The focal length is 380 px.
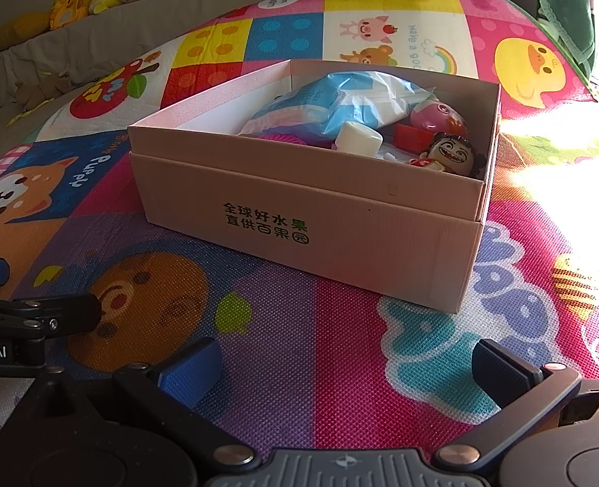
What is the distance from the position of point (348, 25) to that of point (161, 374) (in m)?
0.496

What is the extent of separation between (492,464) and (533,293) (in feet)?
0.485

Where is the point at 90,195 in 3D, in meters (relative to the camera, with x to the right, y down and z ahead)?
(-0.182, -0.042, 0.294)

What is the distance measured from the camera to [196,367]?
110 mm

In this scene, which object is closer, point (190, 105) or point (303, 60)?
point (190, 105)

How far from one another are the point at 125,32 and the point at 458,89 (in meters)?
1.320

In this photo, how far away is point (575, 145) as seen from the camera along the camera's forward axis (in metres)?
0.334

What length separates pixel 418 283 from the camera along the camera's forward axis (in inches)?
6.52

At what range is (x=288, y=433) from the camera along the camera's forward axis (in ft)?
0.422

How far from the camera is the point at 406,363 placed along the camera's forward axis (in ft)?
0.488

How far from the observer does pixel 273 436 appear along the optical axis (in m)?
0.128

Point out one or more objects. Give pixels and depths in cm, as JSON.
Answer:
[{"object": "small grinning figurine", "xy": [452, 152], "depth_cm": 19.7}, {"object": "colourful play mat", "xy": [341, 367], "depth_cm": 15.1}, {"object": "blue-and-white packet", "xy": [336, 103], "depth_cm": 23.0}, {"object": "pink cardboard box", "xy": [341, 236], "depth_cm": 17.1}, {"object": "grey sofa", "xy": [85, 48], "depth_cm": 118.7}, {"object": "white cap", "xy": [360, 137], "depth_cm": 21.8}]

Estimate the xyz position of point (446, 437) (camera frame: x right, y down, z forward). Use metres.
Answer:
(0.052, 0.071, 0.119)

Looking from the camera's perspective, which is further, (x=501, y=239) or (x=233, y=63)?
(x=233, y=63)

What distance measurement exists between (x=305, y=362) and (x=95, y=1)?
1644mm

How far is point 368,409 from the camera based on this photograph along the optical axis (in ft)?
0.439

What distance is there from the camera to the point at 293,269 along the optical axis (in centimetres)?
20.0
